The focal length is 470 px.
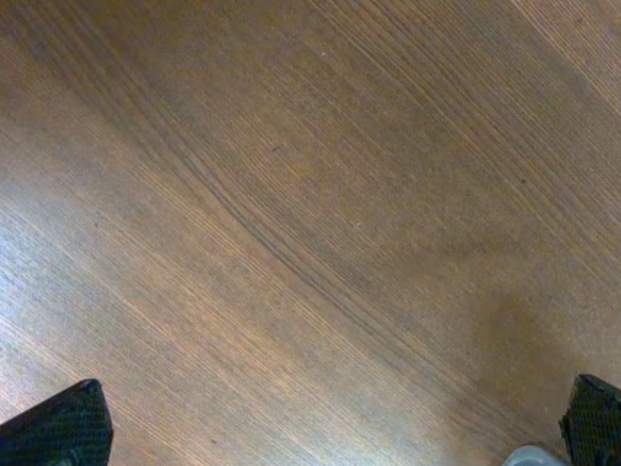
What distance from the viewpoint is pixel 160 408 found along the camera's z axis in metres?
0.40

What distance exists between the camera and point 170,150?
0.37 m

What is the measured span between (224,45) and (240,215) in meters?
0.13

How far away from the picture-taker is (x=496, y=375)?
0.39 metres

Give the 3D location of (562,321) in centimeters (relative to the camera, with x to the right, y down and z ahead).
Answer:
(21.2, 7.5, 38.1)

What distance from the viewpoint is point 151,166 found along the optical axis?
1.225 ft

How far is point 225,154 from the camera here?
0.37 meters

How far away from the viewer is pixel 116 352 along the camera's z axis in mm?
390

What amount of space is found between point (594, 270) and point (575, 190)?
0.228ft

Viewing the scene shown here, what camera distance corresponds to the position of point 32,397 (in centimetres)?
39.5

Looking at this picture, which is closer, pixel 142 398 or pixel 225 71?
pixel 225 71

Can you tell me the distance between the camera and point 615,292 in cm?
37.8

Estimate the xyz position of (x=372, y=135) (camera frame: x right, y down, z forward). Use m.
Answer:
(0.049, -0.076, 0.368)

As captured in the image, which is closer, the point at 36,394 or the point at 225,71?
the point at 225,71

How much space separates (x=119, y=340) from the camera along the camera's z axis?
1.275 feet

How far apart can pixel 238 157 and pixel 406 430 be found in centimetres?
26.6

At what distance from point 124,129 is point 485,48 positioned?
287mm

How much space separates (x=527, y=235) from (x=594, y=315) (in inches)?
3.62

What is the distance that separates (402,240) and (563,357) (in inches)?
6.82

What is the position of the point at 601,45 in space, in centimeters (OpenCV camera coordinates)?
(23.1, -14.9, 35.8)
